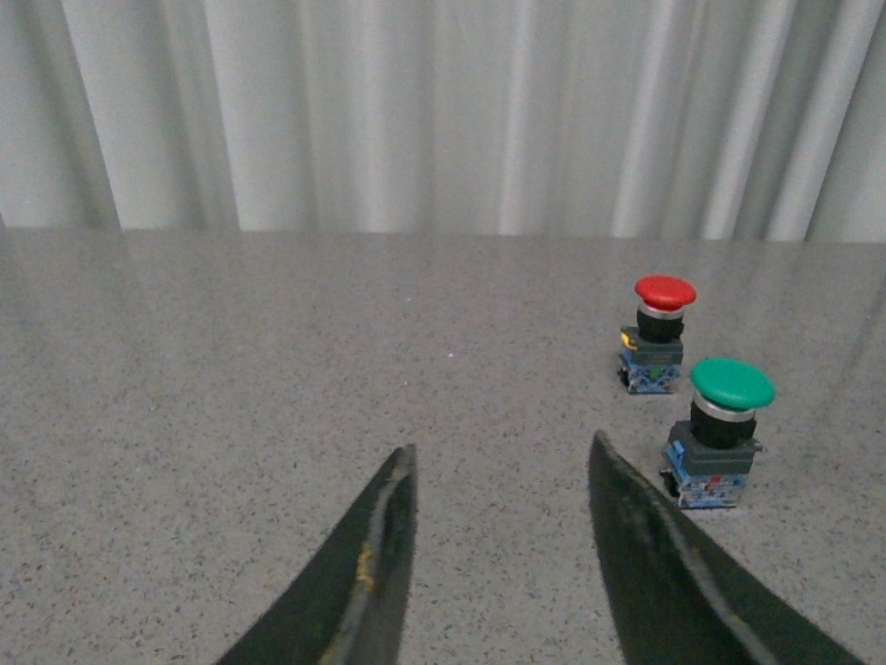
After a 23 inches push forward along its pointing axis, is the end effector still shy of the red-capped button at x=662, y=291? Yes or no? no
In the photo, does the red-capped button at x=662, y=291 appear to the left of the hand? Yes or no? no
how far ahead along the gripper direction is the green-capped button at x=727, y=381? Around 5.5 inches to go.
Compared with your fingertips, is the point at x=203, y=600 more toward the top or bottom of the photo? The point at x=203, y=600 is closer to the bottom edge than the fingertips.
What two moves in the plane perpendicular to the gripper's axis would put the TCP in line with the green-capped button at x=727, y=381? Go 5.0 inches right and 3.2 inches down.
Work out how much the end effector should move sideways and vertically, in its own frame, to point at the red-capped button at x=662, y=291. Shift 5.1 inches right and 3.2 inches down.
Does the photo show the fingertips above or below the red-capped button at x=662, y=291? In the photo, the fingertips are below the red-capped button at x=662, y=291.
